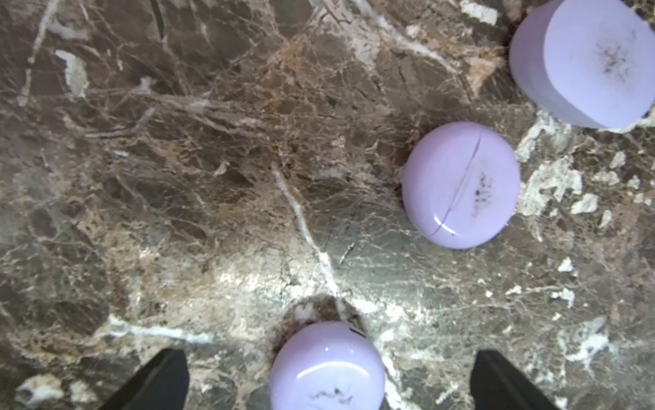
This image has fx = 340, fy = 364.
### Which is farther out, the surface at (486, 271) or the surface at (15, 262)?
the surface at (486, 271)

### Measure how far the surface at (1, 101) and the surface at (500, 189) are from each other. No need to be exact.
approximately 19 cm

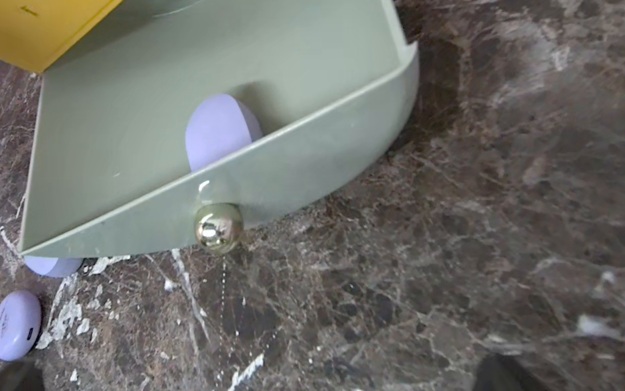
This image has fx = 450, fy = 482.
### Measure how far the surface at (554, 31) and the surface at (122, 244) are from each other. No need to be exact.
approximately 22 cm

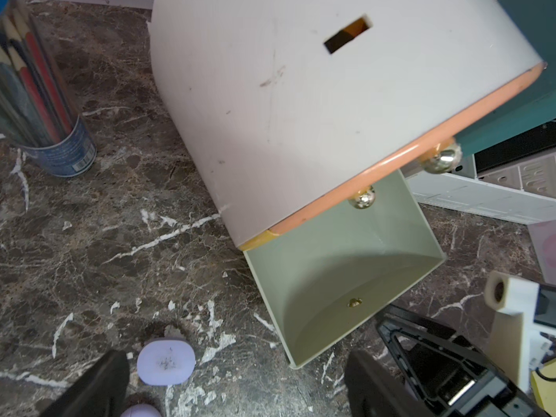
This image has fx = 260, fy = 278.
### Measure how far the surface at (434, 154) and the surface at (395, 256) are from each other. No need to be exact.
approximately 23 cm

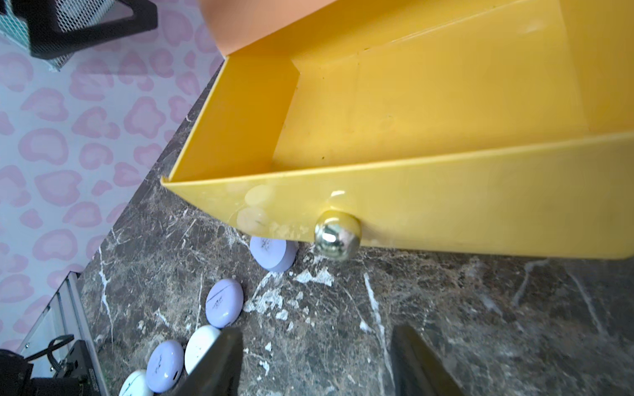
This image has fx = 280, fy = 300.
### Measure how far the surface at (2, 194) and the surface at (150, 11) are from each other. No need to be exact.
approximately 58 cm

